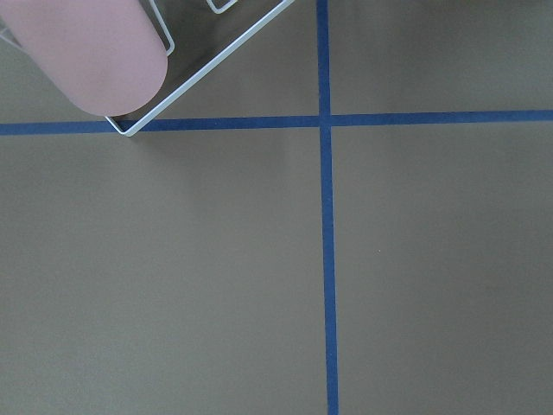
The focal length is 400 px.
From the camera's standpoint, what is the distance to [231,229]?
351mm

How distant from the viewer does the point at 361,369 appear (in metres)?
0.36

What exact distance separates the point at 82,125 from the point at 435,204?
0.31 metres

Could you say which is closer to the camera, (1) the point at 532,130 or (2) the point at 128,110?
(2) the point at 128,110

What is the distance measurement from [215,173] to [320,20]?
15.9cm

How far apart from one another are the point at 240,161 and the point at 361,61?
13.5 cm

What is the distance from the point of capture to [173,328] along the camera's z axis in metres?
0.35

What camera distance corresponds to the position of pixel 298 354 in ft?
1.17

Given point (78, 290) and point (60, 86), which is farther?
point (78, 290)

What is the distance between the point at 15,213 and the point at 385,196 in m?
0.32

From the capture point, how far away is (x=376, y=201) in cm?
35.3

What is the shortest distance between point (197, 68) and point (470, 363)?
0.35m

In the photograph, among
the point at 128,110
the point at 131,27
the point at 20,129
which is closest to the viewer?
the point at 131,27

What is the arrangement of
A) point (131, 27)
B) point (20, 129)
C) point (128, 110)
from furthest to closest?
point (20, 129) > point (128, 110) > point (131, 27)

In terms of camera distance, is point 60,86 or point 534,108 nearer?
point 60,86

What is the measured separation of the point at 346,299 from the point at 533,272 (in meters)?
0.17

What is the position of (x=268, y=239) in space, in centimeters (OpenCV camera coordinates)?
(-0.8, 2.6, 35.2)

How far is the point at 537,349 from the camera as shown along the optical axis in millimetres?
361

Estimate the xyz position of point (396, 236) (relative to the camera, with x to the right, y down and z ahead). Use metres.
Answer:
(0.105, 0.023, 0.355)

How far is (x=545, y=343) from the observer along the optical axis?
361 millimetres

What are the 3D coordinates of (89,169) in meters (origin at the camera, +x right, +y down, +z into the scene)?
(-0.161, -0.034, 0.346)

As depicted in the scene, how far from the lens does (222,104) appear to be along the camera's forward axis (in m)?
0.35

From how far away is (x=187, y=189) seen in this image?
34.9cm
